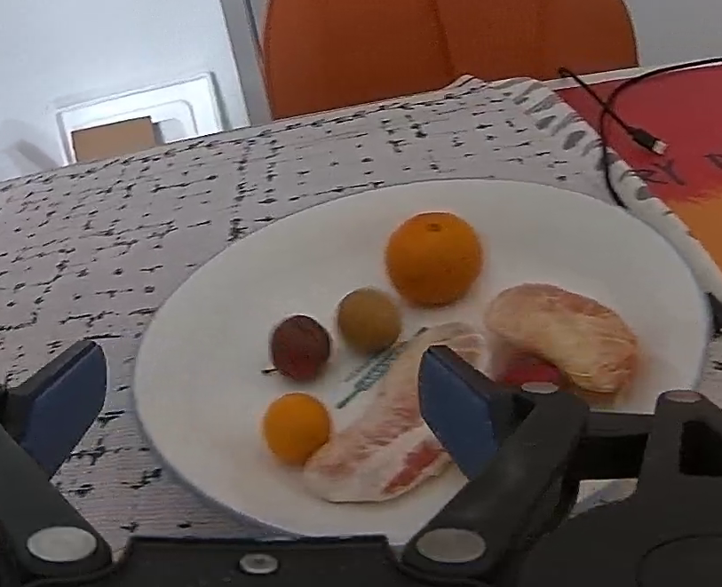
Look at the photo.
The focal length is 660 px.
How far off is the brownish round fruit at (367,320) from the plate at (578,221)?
They're about 10.1 cm apart.
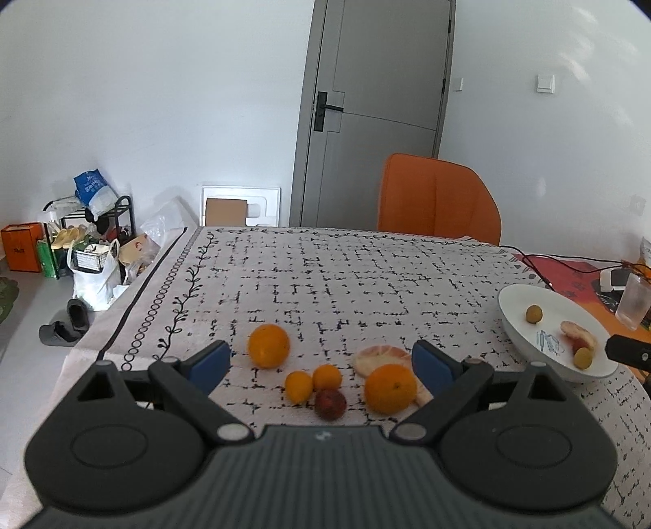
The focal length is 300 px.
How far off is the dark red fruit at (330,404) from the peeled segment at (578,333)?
They're about 35.8 cm apart.
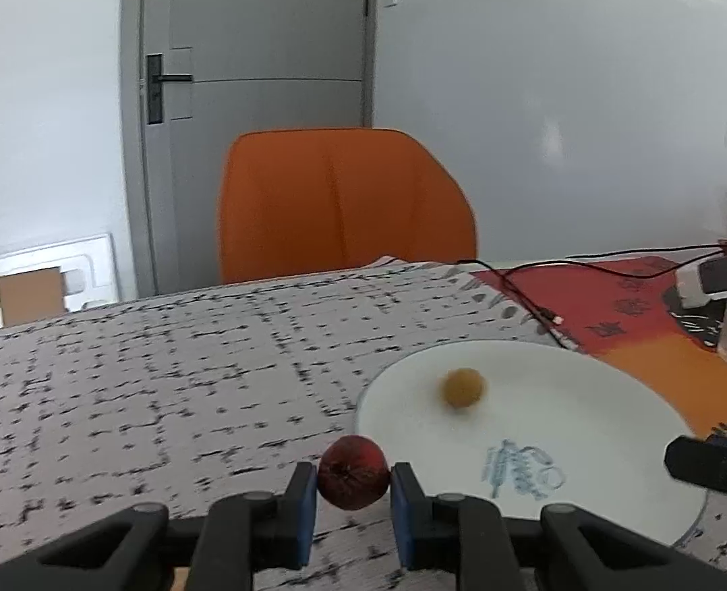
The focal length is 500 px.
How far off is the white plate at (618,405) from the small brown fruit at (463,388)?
They're about 10.9 cm apart.
